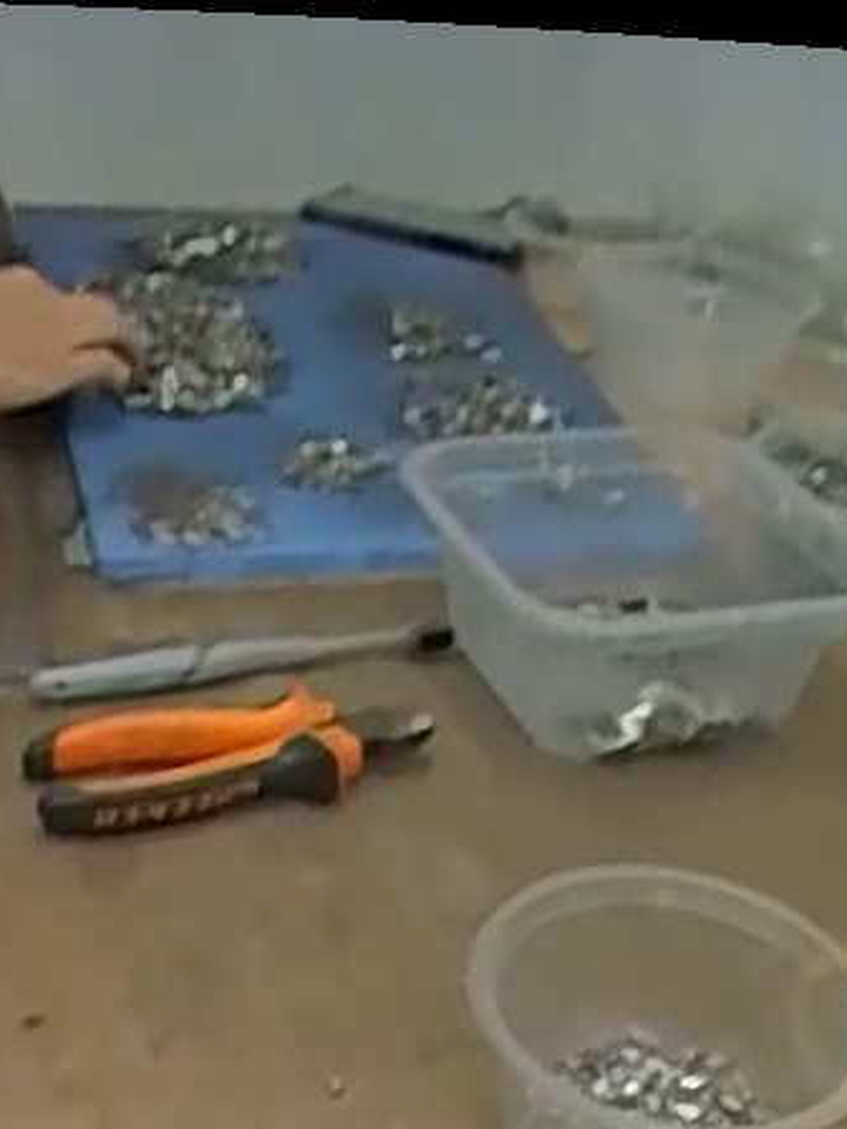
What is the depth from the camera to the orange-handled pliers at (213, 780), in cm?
69.8
